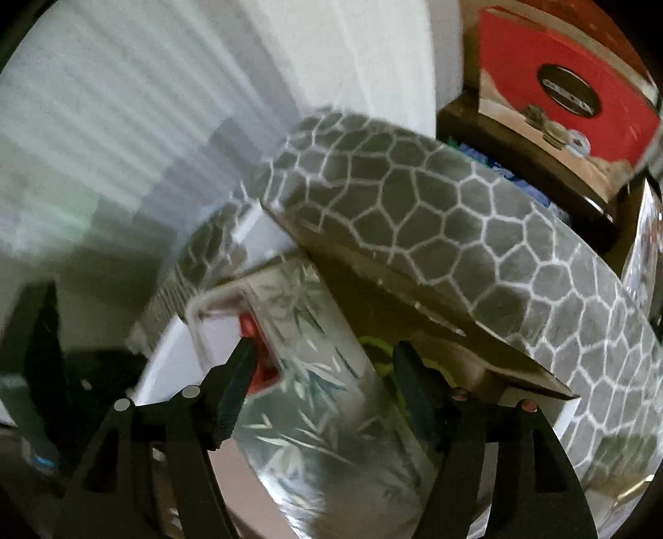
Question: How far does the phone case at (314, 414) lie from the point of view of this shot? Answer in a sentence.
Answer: The scene depth at the phone case at (314, 414) is 10.8 centimeters.

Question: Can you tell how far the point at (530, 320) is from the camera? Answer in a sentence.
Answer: The distance between the lens and the point at (530, 320) is 11.6 centimeters.

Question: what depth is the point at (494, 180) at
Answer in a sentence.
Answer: The camera is separated from the point at (494, 180) by 14.7 centimeters.

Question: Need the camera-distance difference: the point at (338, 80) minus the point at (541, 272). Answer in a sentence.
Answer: Along the optical axis, the point at (338, 80) is offset behind the point at (541, 272) by 12.2 centimeters.

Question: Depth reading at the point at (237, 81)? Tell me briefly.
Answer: The scene depth at the point at (237, 81) is 23.6 centimeters.

